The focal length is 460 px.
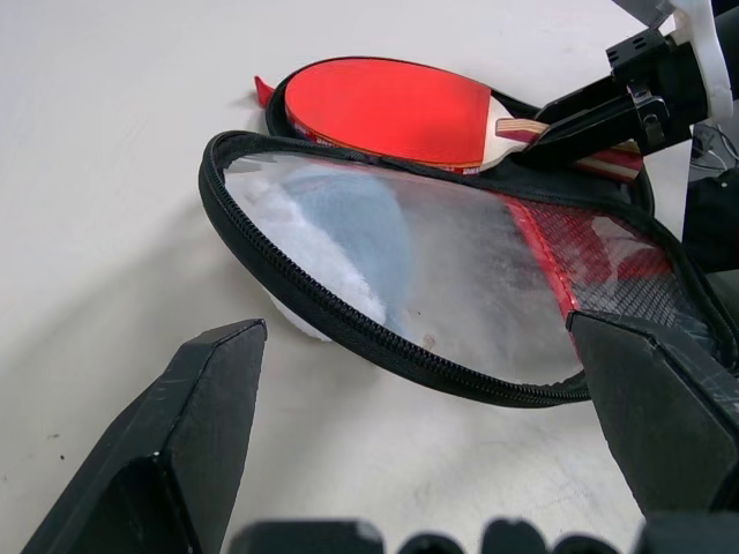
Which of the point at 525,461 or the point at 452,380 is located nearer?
the point at 452,380

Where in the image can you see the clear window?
(463, 278)

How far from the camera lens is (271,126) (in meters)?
0.29

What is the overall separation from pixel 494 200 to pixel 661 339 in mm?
153

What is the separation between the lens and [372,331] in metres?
0.11

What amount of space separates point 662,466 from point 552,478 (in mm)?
137

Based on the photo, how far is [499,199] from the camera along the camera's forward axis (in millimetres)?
221

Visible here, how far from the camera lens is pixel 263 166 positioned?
176 mm

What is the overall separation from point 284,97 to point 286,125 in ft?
0.08

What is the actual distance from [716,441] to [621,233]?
20.9cm

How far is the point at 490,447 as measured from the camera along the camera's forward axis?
0.20m

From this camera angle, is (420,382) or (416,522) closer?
(420,382)

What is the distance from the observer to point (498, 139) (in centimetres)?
30.5

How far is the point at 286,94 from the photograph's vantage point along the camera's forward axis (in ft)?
1.00

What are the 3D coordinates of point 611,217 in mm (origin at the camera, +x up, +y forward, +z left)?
(35, 255, -136)

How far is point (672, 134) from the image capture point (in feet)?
0.82

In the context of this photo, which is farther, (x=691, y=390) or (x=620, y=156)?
(x=620, y=156)

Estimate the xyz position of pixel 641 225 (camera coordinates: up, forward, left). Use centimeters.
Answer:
(3.1, 26.0, -15.6)
